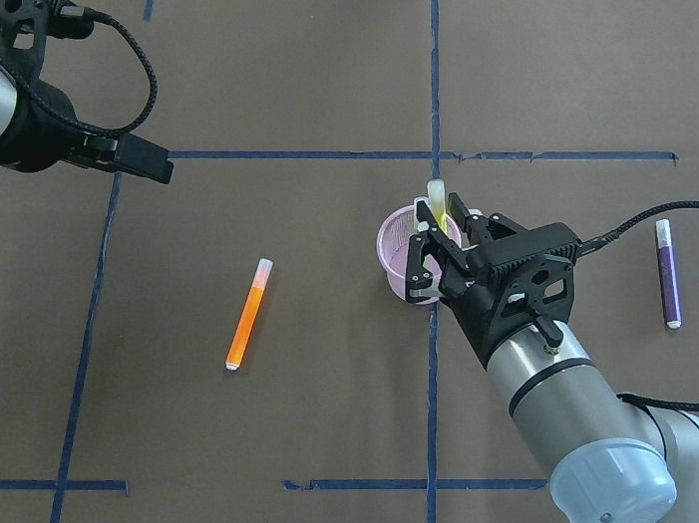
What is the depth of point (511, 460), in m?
0.764
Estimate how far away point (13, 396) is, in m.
0.786
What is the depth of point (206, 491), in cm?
75.2
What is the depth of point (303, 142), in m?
0.903
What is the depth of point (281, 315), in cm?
82.3
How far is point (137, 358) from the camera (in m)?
0.798
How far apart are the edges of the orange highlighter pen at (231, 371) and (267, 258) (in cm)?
13.8
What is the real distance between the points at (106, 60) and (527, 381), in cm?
75.9
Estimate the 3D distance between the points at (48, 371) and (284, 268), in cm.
28.6
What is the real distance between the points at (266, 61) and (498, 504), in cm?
63.5
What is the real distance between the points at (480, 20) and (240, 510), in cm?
69.1
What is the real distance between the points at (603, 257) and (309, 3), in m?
0.539
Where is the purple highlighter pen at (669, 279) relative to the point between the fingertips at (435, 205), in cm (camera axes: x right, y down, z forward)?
27.7, 8.1, 15.4
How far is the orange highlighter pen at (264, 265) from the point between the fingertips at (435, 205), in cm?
26.9
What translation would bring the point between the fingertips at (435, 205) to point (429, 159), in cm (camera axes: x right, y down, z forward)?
-1.2, -6.9, 21.5
